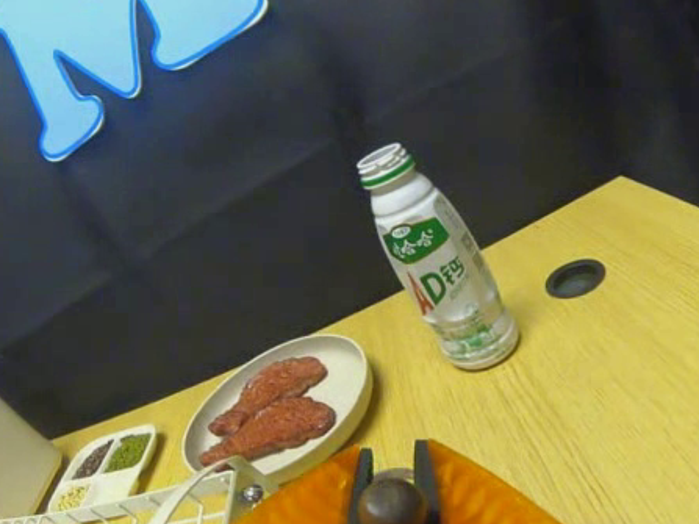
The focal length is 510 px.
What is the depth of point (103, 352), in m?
0.61
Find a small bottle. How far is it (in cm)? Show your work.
Location: (430, 246)
Endpoints: (399, 278), (471, 236)
Span in pixels = √((471 − 399)² + (278 − 236)²) = 83 px
Actual span ≈ 5.7 cm
Distance = focal length × actual span / span in pixels = 510 × 5.7 / 83 = 35.0 cm
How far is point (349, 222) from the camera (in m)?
0.58
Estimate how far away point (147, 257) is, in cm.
57.8
